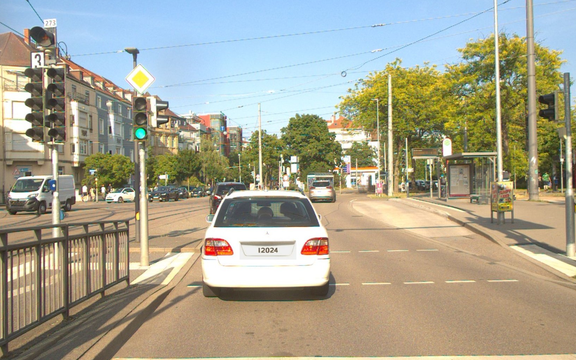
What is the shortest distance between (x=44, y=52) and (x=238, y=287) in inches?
273

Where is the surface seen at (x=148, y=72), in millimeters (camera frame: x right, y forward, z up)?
(-2724, 10973, 1992)

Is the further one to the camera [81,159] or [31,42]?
[81,159]

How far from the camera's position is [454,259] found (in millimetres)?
11622

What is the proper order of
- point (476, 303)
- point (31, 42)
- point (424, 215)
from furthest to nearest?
point (424, 215) > point (31, 42) > point (476, 303)

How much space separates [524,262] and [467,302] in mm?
4108

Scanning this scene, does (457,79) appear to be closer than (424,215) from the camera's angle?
No

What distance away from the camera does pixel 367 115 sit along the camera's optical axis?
57.6 meters

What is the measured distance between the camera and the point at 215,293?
732 centimetres

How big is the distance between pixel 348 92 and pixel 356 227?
137 feet

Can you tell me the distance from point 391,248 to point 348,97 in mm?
47123

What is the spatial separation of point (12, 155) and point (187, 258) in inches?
2198

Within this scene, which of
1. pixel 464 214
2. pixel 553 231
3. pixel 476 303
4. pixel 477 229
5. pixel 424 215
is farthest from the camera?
pixel 424 215

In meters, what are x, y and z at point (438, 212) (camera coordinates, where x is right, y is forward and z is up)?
(6.51, 24.64, -1.33)

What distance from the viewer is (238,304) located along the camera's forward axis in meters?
6.86

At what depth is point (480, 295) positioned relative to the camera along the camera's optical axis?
7.97 meters

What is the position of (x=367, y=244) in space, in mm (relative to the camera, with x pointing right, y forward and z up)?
(2052, 14649, -1581)

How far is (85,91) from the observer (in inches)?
2907

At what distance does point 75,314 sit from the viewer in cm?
598

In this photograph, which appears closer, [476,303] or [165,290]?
[476,303]

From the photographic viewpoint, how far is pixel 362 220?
23.4 m

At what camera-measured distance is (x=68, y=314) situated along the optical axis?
18.9ft

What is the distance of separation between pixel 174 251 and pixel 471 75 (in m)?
30.3
